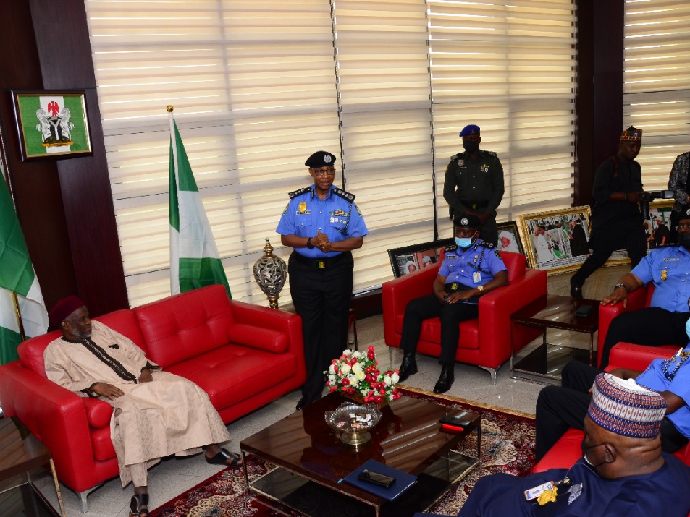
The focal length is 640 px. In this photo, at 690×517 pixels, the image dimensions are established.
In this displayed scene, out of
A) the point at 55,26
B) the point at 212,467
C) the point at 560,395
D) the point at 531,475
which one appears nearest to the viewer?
the point at 531,475

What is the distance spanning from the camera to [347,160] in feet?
23.0

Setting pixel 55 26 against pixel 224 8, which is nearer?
pixel 55 26

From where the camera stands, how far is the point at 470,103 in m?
7.90

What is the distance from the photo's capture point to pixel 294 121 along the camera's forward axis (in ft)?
21.6

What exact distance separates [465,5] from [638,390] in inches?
254

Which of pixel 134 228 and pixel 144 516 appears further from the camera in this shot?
pixel 134 228

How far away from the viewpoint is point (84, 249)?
5.48m

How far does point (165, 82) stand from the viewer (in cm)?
584

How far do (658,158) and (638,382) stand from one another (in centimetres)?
627

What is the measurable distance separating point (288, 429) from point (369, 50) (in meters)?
4.54

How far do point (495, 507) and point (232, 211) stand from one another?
445 centimetres

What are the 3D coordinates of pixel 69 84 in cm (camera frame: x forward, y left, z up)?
(526, 225, 143)

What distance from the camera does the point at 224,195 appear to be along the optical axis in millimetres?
6285

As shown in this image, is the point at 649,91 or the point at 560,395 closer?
the point at 560,395

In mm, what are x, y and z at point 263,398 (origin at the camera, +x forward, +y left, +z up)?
(4783, 609, -1040)

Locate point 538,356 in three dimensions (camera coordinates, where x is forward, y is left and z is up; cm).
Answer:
(565, -170, -87)

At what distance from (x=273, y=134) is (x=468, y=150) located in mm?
2121

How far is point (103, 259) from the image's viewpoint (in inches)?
221

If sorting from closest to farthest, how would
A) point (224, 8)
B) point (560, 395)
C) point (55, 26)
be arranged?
point (560, 395), point (55, 26), point (224, 8)

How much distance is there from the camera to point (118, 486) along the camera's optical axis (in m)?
4.13

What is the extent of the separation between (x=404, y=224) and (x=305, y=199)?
2.53 meters

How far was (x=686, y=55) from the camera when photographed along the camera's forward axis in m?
8.22
